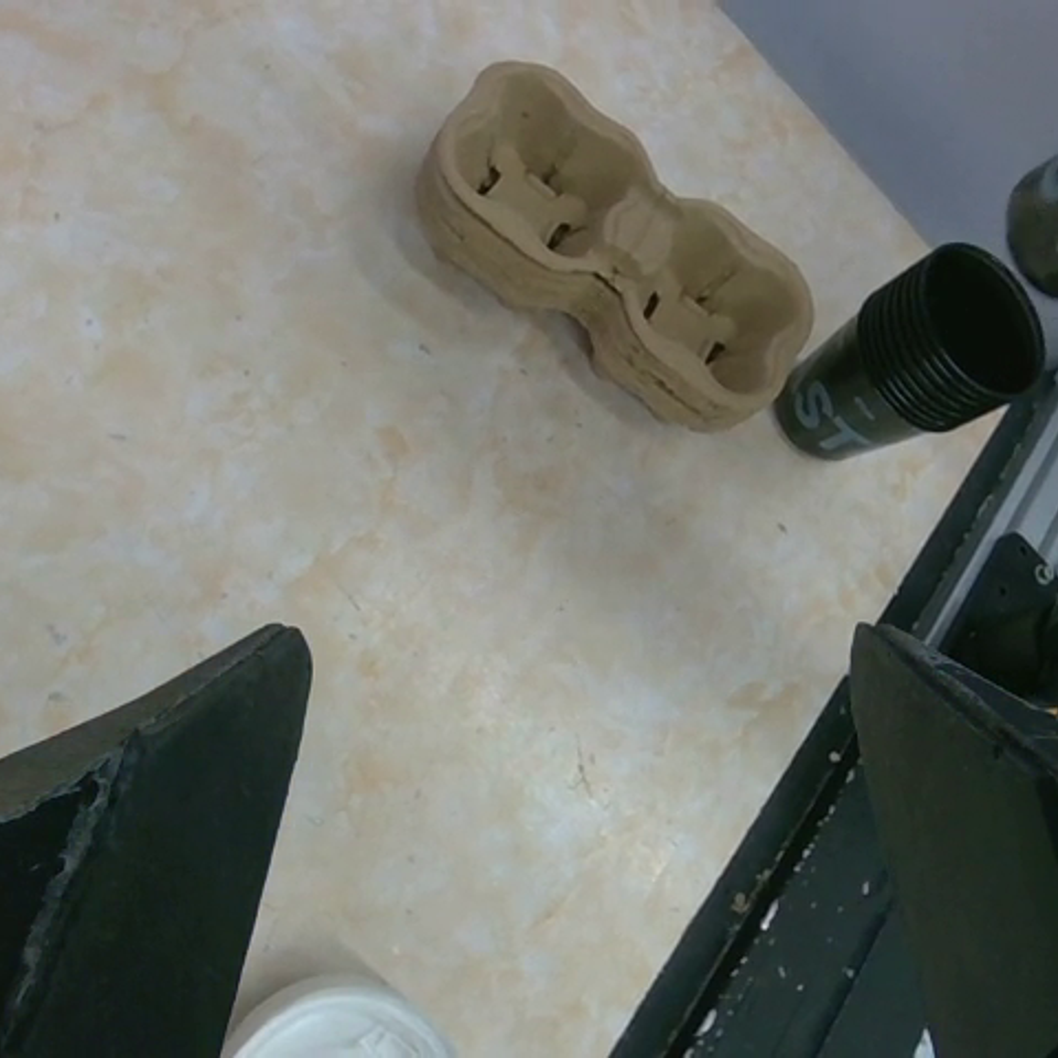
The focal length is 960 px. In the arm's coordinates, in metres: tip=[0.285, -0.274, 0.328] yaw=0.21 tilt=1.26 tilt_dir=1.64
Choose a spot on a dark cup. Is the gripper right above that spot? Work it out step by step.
Dark cup: at (933, 358)
Going straight down, the gripper lands at: (289, 803)
Gap right in the picture: about 0.268 m
Gap up in the picture: about 0.214 m
Picture right, in the arm's axes = (cos(yaw), sin(yaw)) = (cos(0.21), sin(0.21)) = (0.978, 0.208)
Picture up, in the arm's axes = (-sin(yaw), cos(yaw)) = (-0.208, 0.978)
Move = gap right * picture right + gap up * picture up = 0.268 * (0.978, 0.208) + 0.214 * (-0.208, 0.978) = (0.218, 0.265) m
Target = tip + move = (0.285, -0.274) + (0.218, 0.265) = (0.503, -0.009) m
Length of the move = sqrt(0.218^2 + 0.265^2) = 0.343 m
Lined up (within 0.02 m)? 0.343 >= 0.02, so no
